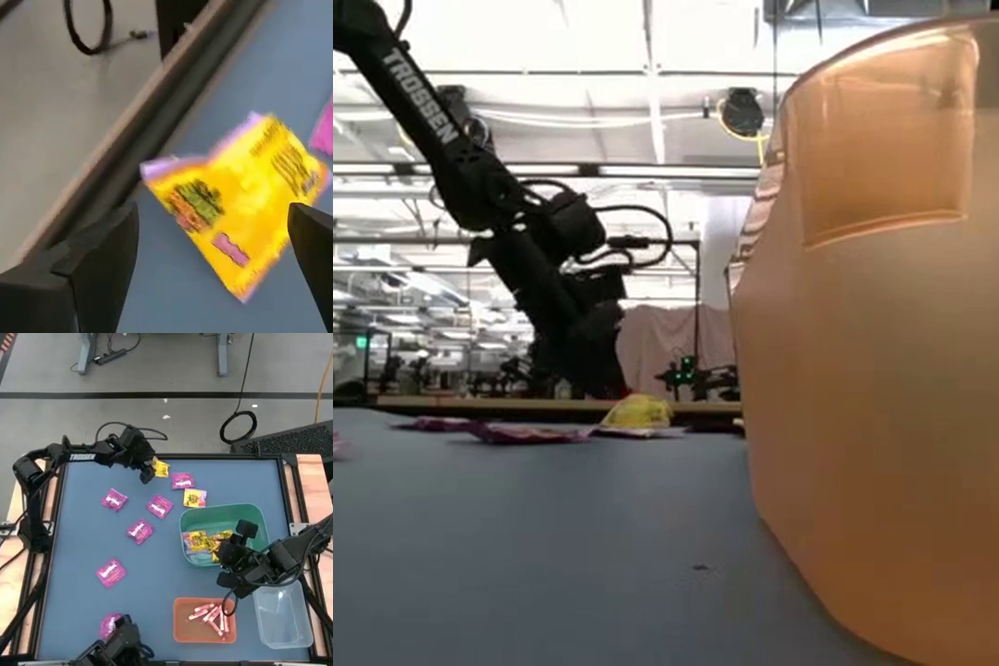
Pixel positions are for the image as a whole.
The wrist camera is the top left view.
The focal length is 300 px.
**What is the lateral distance, with direction, from the gripper tips to the lone yellow packet at (241, 196)? (Unit: mm)**
Right by 13 mm.

**How far is the lone yellow packet at (241, 196) in front of your fingers, counting only the direction they point? (Unit: mm)**
26 mm.

